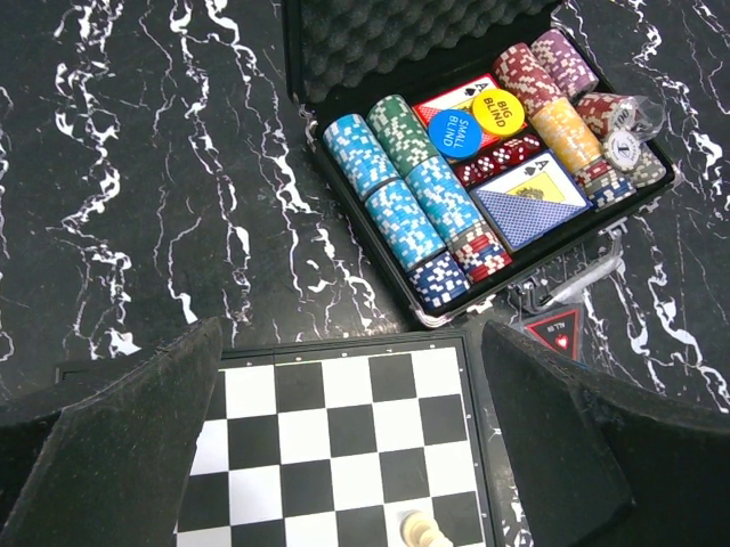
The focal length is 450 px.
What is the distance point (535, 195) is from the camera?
39.4 centimetres

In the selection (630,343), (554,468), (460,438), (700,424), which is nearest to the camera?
(700,424)

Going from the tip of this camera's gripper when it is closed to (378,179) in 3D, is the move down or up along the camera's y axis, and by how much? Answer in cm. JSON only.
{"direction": "up", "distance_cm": 9.8}

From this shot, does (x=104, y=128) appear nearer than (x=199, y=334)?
No

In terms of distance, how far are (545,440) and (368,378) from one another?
25.1cm

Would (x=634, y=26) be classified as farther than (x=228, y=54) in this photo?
Yes

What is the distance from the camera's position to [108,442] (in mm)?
83

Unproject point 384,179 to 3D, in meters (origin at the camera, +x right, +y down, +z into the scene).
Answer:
(0.023, -0.080, 0.365)

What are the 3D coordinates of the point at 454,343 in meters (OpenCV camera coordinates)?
(0.079, 0.054, 0.360)

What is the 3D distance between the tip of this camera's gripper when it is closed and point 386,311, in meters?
0.24

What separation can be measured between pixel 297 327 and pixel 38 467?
0.31 meters

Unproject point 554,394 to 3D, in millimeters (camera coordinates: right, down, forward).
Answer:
(43, 25, 95)

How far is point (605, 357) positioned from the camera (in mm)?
394

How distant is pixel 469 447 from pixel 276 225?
0.793 ft

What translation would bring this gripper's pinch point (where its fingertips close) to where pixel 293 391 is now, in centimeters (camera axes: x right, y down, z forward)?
(-4.5, 6.8, 18.7)

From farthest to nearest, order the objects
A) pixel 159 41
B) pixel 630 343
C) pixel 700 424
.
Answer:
1. pixel 159 41
2. pixel 630 343
3. pixel 700 424

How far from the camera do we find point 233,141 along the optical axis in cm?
41.3

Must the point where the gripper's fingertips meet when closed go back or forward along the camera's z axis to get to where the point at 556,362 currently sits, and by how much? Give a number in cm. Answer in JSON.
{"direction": "back", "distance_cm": 4.6}

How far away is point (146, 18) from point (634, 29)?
1.767 ft

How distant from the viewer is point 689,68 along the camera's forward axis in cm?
50.5

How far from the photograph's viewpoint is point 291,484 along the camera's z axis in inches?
12.50

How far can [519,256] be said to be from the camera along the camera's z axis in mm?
373

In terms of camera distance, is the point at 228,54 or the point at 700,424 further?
the point at 228,54

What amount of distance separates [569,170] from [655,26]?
27.2 centimetres

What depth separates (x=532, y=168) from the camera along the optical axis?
402mm

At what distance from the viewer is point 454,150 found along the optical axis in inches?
15.61

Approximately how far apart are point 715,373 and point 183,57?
1.910 ft
